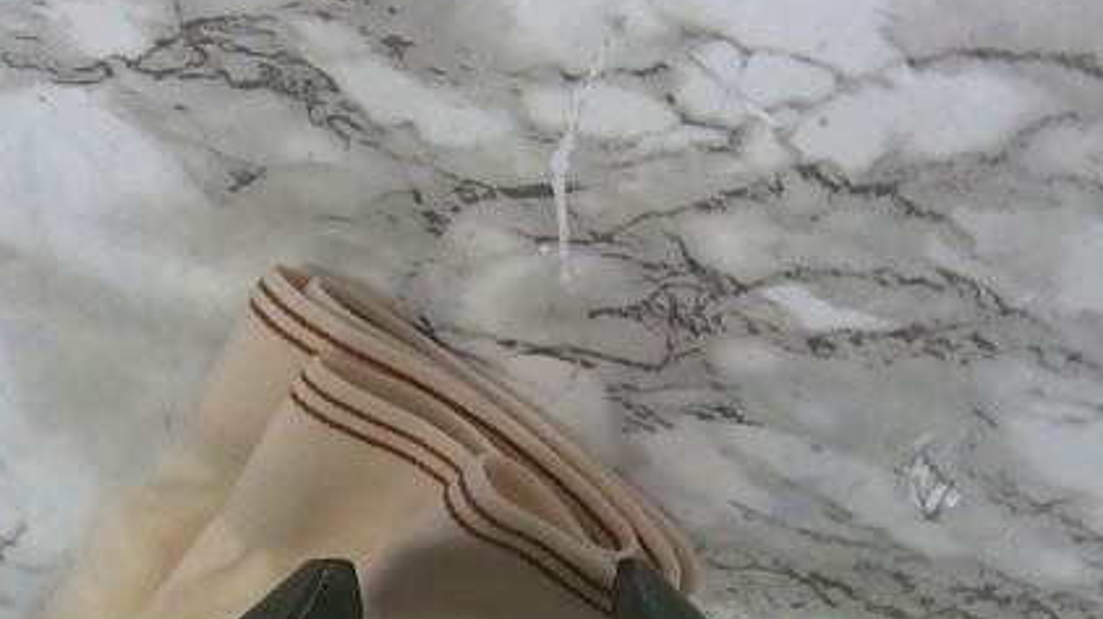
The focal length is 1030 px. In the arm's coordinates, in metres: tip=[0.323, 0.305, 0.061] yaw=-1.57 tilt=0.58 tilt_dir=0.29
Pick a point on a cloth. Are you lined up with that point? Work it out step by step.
Cloth: at (341, 437)
Going straight down, the gripper lands at: (509, 540)
Error right in the picture ~ -0.031 m
Error up in the picture ~ 0.013 m
Picture right, in the arm's axes = (cos(yaw), sin(yaw)) = (cos(-1.57), sin(-1.57)) = (0.001, -1.000)
Picture up, in the arm's axes = (-sin(yaw), cos(yaw)) = (1.000, 0.001)
Move = error right * picture right + error up * picture up = -0.031 * (0.001, -1.000) + 0.013 * (1.000, 0.001) = (0.013, 0.031) m
Target = tip + move = (0.323, 0.305) + (0.013, 0.031) = (0.336, 0.336) m
Length of the move = sqrt(0.013**2 + 0.031**2) = 0.034 m
Lined up (within 0.02 m)? 0.034 >= 0.02, so no
